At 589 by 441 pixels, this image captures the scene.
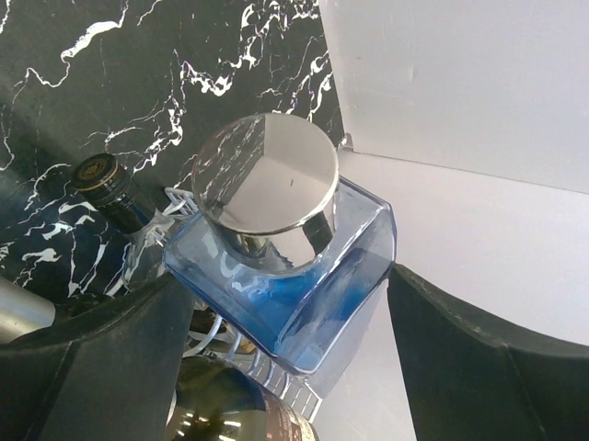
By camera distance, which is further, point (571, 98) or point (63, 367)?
point (571, 98)

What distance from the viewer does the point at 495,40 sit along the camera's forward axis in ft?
1.34

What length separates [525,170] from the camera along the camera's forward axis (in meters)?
0.53

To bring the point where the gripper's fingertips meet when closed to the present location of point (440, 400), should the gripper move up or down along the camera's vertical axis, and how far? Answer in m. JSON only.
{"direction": "down", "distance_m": 0.027}

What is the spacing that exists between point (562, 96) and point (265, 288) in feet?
1.56

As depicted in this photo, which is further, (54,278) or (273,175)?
(54,278)

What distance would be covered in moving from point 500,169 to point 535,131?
0.268 feet

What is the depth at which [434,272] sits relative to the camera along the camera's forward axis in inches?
19.27

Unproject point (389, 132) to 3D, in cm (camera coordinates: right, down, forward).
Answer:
(15.6, -15.1, 59.3)

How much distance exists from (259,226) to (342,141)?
56.9 centimetres

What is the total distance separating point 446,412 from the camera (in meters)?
0.09

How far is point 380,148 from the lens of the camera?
63.1 centimetres

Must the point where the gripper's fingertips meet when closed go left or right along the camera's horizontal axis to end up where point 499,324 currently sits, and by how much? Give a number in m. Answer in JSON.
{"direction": "right", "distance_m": 0.050}

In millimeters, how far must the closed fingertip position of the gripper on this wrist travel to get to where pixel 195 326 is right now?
160

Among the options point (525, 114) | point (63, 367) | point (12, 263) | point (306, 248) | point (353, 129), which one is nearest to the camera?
point (63, 367)

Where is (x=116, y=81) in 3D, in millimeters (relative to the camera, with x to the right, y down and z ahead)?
(-129, -103, 258)

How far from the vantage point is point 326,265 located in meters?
0.13

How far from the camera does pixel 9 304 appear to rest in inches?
7.04

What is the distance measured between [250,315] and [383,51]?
467 mm

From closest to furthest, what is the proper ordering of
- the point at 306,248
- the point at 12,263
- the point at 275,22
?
the point at 306,248 → the point at 12,263 → the point at 275,22

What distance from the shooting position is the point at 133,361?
9.1 centimetres

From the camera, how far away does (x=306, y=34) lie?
449mm

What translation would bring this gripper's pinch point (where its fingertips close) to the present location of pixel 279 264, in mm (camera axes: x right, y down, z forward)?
(-4, -7, -30)

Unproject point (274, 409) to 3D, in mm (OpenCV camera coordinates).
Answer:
(-13, 118, 228)

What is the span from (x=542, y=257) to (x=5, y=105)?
22.44 inches

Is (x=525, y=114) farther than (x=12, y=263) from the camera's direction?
Yes

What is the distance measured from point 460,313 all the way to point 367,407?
14.57 inches
